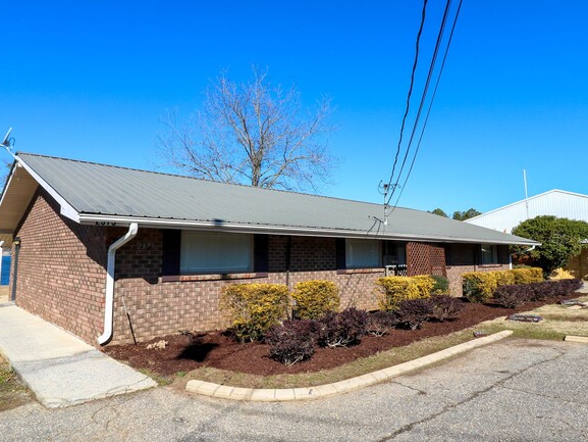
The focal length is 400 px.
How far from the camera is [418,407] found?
179 inches

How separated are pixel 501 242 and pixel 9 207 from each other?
64.3 ft

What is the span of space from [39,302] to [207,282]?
5.80 m

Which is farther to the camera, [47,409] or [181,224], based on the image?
[181,224]

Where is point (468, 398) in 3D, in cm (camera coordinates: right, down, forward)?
(211, 215, 484)

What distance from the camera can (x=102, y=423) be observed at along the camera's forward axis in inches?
168

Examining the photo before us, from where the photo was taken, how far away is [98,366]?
6.12 meters

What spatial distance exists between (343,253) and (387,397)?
23.1 ft

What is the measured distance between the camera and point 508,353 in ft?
23.5

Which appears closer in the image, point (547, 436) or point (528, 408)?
point (547, 436)

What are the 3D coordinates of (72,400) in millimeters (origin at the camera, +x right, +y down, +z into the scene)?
(-2668, 2164, 4786)

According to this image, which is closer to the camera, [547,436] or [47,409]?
[547,436]

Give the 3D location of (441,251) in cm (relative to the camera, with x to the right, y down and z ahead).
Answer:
(542, 113, 1466)

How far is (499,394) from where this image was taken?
16.4 feet

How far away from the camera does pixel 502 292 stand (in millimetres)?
12692

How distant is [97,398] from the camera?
4.92m

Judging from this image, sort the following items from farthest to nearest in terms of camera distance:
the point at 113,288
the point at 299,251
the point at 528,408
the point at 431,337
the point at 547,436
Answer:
the point at 299,251, the point at 431,337, the point at 113,288, the point at 528,408, the point at 547,436

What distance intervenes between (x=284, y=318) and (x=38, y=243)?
25.2 ft

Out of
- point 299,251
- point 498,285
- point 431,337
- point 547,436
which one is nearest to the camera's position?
point 547,436

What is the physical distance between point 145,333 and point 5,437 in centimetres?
354

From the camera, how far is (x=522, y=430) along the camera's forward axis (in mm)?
3960

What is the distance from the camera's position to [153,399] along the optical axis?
4878mm

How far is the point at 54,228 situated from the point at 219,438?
8496 mm
